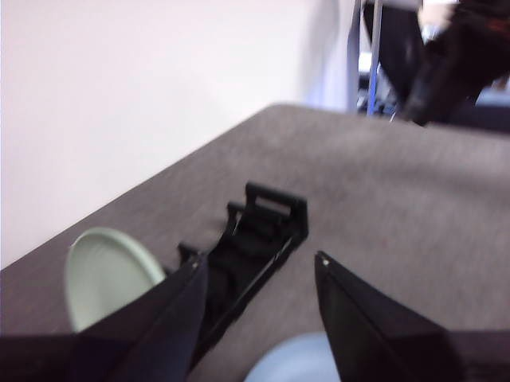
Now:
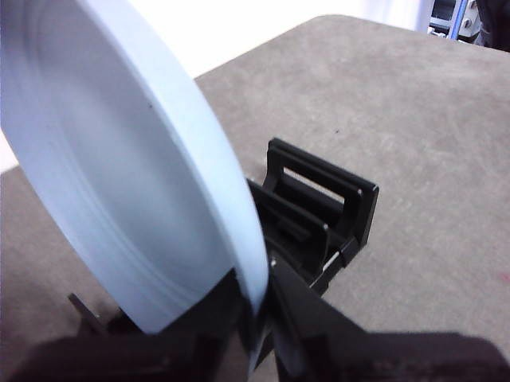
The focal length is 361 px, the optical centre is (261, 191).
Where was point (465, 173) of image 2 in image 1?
[364, 193]
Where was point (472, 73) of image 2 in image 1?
[372, 135]
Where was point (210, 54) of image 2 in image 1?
[199, 137]
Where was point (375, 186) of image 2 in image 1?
[305, 198]
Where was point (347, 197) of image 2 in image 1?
[291, 207]
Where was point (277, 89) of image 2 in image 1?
[247, 156]
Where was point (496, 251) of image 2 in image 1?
[379, 231]
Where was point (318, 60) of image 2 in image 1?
[273, 135]
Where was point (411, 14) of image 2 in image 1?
[341, 95]
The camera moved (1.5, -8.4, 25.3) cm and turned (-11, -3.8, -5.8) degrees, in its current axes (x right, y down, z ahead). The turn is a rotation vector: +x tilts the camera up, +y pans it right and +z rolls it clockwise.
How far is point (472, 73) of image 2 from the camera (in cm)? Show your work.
In image 1: (372, 135)
Lens distortion: small
With the camera's turn undone = (372, 135) rotated by (11, 3.8, 5.8) degrees = (414, 73)
Parallax in x = 414 - 472 = -58 px
Pixels from centre = 414 - 261 = 153 px
Depth = (focal length * move right - pixels from centre * move ahead) / parallax = (361 * 1.5 - 153 * 25.3) / (-58) = (541.5 - 3870.9) / (-58) = -3329.4 / (-58) = 57.4 cm
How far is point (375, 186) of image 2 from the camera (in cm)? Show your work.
In image 1: (305, 198)
Lens distortion: small
With the camera's turn undone = (305, 198) rotated by (11, 3.8, 5.8) degrees = (333, 134)
Parallax in y = 134 - 186 = -52 px
Pixels from centre = 134 - 191 = -57 px
Depth = (focal length * move down - pixels from centre * move ahead) / parallax = (361 * (-8.4) - (-57) * 25.3) / (-52) = (-3032.4 - (-1442.1)) / (-52) = -1590.3 / (-52) = 30.6 cm
